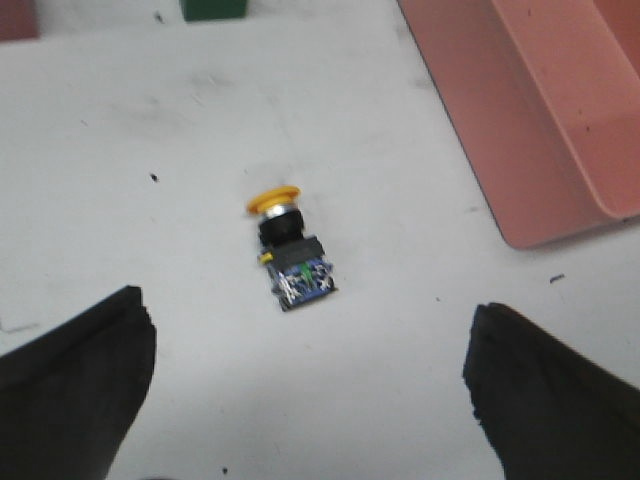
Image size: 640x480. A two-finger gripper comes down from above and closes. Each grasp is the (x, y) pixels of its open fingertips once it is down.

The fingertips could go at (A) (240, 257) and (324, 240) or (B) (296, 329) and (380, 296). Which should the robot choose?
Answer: A

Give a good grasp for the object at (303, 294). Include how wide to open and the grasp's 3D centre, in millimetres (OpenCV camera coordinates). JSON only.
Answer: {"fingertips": [[239, 268], [324, 239]], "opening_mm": 61, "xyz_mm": [-25, 24, 325]}

